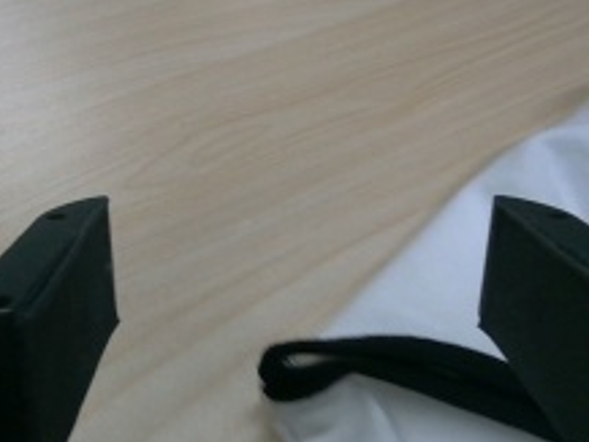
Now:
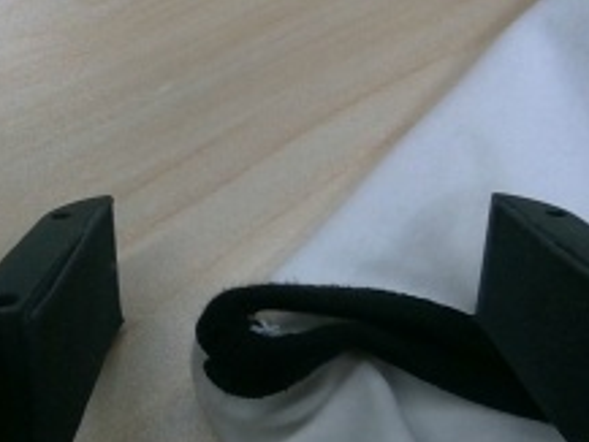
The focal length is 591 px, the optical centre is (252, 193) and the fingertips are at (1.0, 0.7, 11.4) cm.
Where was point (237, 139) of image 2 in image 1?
[293, 257]
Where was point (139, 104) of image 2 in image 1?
[229, 233]
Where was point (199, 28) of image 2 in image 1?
[268, 183]
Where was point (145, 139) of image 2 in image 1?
[233, 256]
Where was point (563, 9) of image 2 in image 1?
[493, 180]
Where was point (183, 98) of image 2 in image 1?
[257, 229]
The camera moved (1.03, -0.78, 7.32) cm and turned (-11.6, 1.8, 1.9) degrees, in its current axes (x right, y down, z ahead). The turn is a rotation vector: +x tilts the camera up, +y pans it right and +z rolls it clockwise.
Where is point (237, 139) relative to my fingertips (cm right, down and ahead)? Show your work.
Same point in image 1: (293, 257)
Lens distortion: small
Corrected for the turn = (293, 257) rotated by (11.6, -1.8, -1.9) degrees = (274, 136)
Shift in x = 274 − 237 = 37 px
Pixels from centre = 274 − 252 = 22 px
Depth = (focal length × move right − pixels from centre × move ahead) / shift = (591 × 1.03 − 22 × 7.32) / 37 = (608.73 − 161.04) / 37 = 447.69 / 37 = 12.1 cm
Right of the camera = (x − centre x) × depth / focal length = (237 − 252) × 12.1 / 591 = -0.3 cm
Down from the camera = (y − centre y) × depth / focal length = (139 − 193) × 12.1 / 591 = -1.1 cm
From the fingertips = (right, down, depth) − fingertips = (-0.3, -1.1, 12.1) − (1.0, 0.7, 11.4) = (-1.3, -1.8, 0.7) cm
If I closed now, would that point be between the fingertips? maybe
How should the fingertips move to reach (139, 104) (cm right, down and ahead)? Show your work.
Same point in image 1: (229, 233)
Lens distortion: small
Corrected for the turn = (229, 233) rotated by (11.6, -1.8, -1.9) degrees = (209, 114)
Shift in x = 209 − 139 = 70 px
Pixels from centre = 209 − 252 = -43 px
Depth = (focal length × move right − pixels from centre × move ahead) / shift = (591 × 1.03 − (-43) × 7.32) / 70 = (608.73 − (-314.76)) / 70 = 923.49 / 70 = 13.2 cm
Right of the camera = (x − centre x) × depth / focal length = (139 − 252) × 13.2 / 591 = -2.5 cm
Down from the camera = (y − centre y) × depth / focal length = (104 − 193) × 13.2 / 591 = -2.0 cm
From the fingertips = (right, down, depth) − fingertips = (-2.5, -2.0, 13.2) − (1.0, 0.7, 11.4) = (-3.5, -2.7, 1.8) cm
If I closed now, would that point be between the fingertips? no
